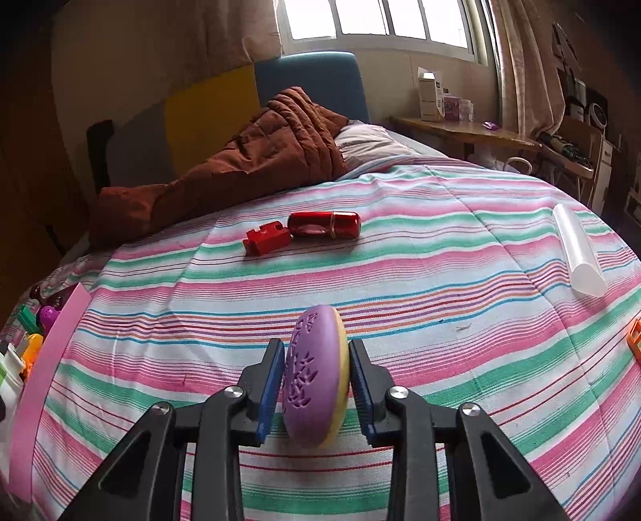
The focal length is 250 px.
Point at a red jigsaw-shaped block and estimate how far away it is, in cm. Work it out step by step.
Position in the image: (267, 241)
Edge pixels: (244, 247), (289, 229)
Apparent span = √((289 - 244)² + (247 - 229)²) = 48 px
Real span ≈ 4.8 cm
Depth = focal length × real span / apparent span = 250 × 4.8 / 48 = 25.0 cm
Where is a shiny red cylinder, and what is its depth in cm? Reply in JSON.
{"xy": [325, 225], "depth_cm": 23.0}
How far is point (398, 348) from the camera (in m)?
0.140
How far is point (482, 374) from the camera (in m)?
0.112
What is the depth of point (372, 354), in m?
0.141
